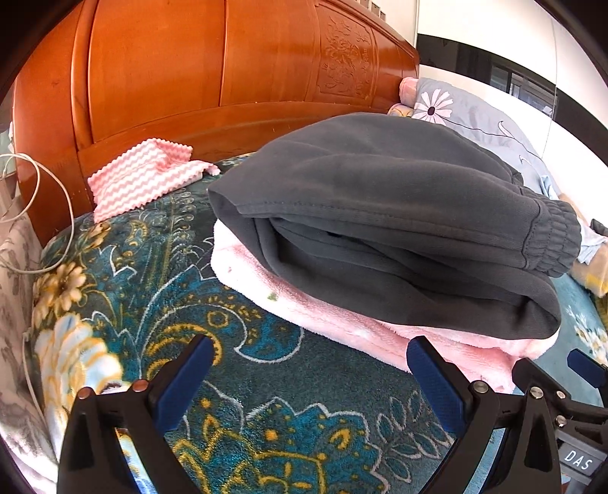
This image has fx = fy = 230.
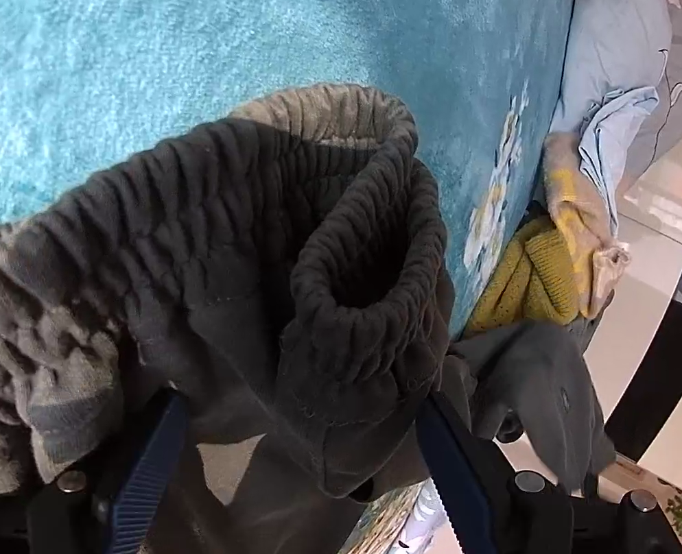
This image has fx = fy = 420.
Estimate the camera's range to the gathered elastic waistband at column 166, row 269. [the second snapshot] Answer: around 8.6 cm
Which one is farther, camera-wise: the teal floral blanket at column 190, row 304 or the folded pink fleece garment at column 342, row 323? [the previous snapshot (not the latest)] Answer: the teal floral blanket
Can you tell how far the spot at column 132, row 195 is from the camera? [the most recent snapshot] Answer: around 7.6 cm
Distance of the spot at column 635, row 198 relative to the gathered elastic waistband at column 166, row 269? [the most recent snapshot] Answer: around 189.6 cm
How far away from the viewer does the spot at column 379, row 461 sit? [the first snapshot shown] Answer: around 9.7 cm
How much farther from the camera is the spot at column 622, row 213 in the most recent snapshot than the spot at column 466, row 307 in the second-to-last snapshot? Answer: 139.0 cm
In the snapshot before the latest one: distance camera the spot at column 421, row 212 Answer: around 9.0 cm
